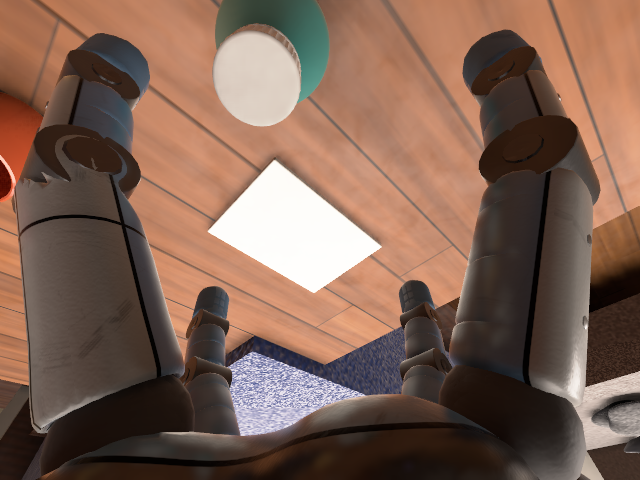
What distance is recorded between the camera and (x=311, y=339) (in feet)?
1.777

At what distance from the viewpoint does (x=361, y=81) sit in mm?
256

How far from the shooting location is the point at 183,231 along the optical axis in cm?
35.9

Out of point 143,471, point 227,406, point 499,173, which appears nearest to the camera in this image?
point 143,471

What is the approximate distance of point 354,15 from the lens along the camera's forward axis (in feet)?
0.739

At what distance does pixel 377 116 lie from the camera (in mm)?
277

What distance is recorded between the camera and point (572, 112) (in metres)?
0.282

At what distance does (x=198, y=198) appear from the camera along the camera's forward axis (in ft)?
1.079

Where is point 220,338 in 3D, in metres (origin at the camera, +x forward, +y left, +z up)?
(0.145, 0.050, -0.049)

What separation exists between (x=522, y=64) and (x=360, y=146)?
0.748 feet

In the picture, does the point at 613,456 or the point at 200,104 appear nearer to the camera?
the point at 200,104

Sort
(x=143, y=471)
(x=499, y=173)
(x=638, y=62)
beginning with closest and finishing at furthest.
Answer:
(x=143, y=471)
(x=499, y=173)
(x=638, y=62)

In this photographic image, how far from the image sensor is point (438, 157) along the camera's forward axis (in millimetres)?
308

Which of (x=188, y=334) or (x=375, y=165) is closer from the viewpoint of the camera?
(x=188, y=334)

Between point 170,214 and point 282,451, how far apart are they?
1.177 feet

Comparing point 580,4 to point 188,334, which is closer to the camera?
point 188,334

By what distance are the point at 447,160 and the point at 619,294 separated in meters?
2.282

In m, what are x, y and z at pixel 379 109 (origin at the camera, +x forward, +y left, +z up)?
(0.273, -0.056, 0.123)

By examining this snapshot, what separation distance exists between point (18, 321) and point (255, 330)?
0.375 m

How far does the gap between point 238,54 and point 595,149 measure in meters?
0.390

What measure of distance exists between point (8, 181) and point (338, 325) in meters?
0.453

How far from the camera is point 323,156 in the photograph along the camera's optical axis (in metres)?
0.302

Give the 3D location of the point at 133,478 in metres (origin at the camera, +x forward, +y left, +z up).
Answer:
(0.032, 0.021, -0.026)
